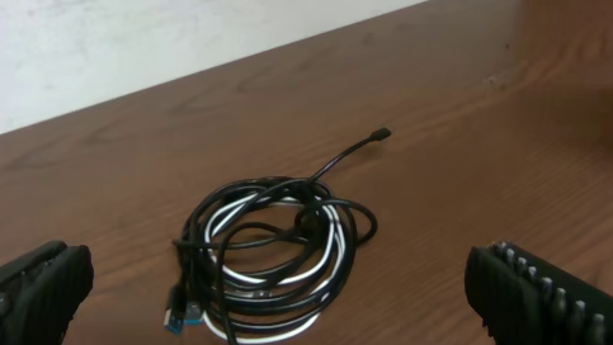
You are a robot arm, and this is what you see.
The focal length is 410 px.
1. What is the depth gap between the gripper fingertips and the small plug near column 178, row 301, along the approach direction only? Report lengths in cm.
The approach-axis offset between the TCP and the small plug near column 178, row 301 is 13.1 centimetres.
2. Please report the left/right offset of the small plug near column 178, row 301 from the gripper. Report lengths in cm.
I need to move sideways to line up with the small plug near column 178, row 301, and the move is 7.1 centimetres to the left.
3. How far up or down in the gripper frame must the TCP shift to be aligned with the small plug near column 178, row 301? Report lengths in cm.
The up/down offset of the small plug near column 178, row 301 from the tool axis, in the gripper's frame, is 16.7 centimetres down.
